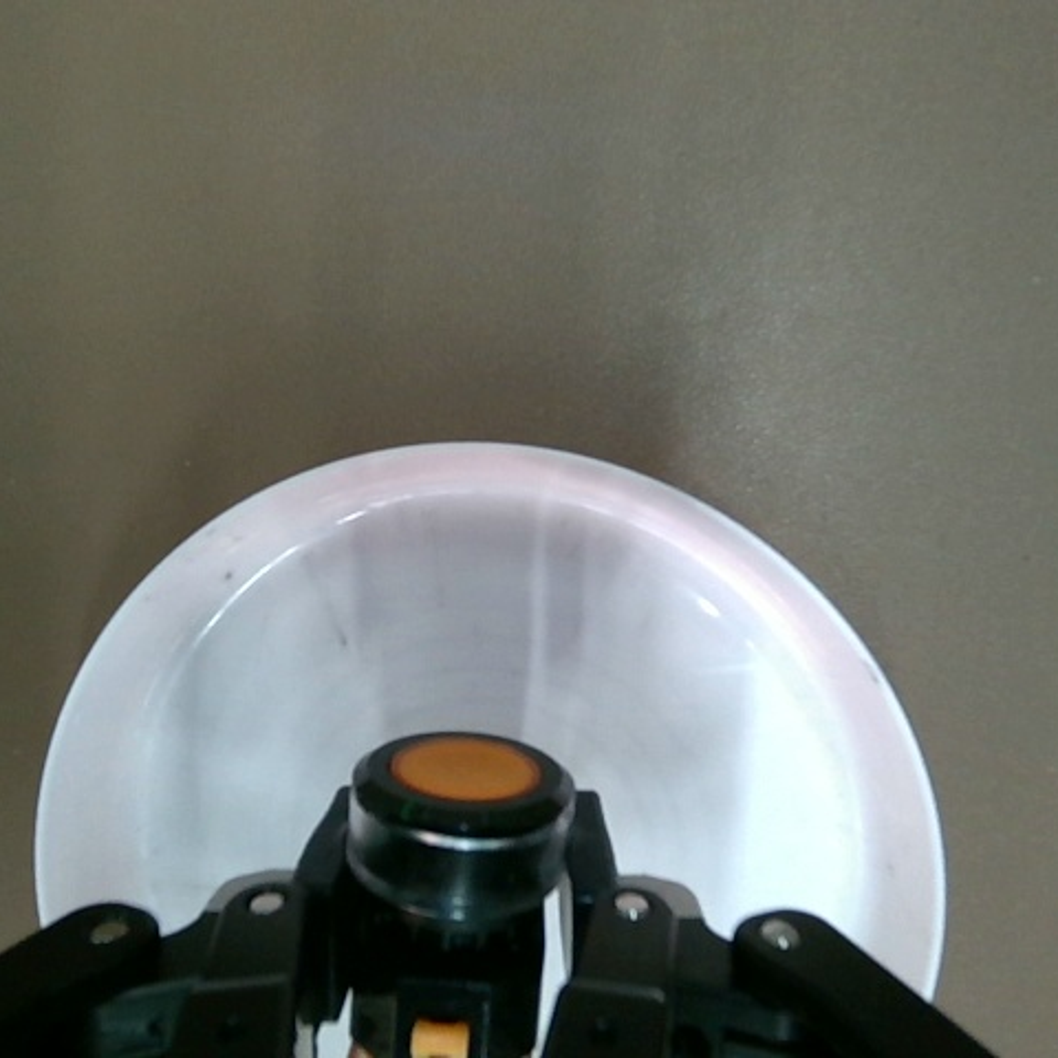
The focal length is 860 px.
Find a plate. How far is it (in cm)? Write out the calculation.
Pixel: (552, 600)
Opposite edges: (82, 666), (914, 738)
Size in pixels = √((914 - 82)² + (738 - 666)²) = 835 px
True size ≈ 16.9 cm
Depth = focal length · true size / size in pixels = 860 · 16.9 / 835 = 17.4 cm
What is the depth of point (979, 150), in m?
0.168
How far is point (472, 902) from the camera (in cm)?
12.2
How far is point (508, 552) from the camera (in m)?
0.176
